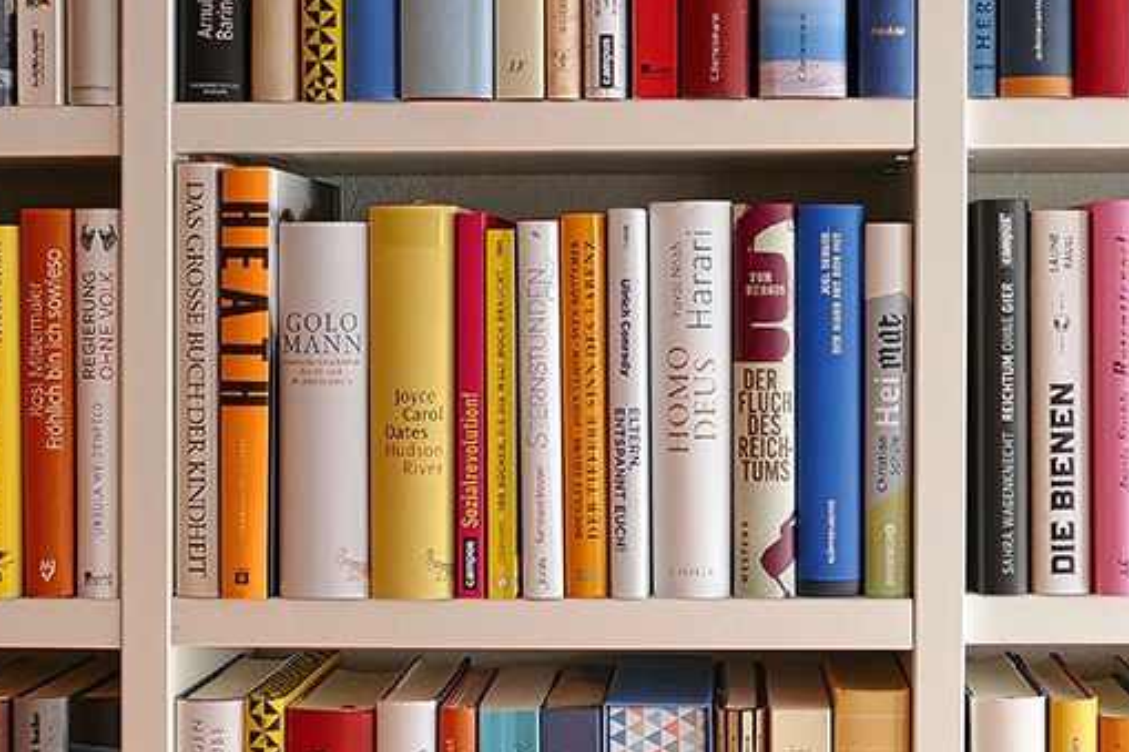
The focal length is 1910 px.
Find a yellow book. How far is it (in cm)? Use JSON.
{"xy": [413, 402], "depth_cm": 104.5}
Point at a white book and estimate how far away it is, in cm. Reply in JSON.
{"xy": [198, 376], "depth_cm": 104.8}
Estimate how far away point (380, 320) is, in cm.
104.8
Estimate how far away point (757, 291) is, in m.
1.041
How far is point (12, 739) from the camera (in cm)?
107.7
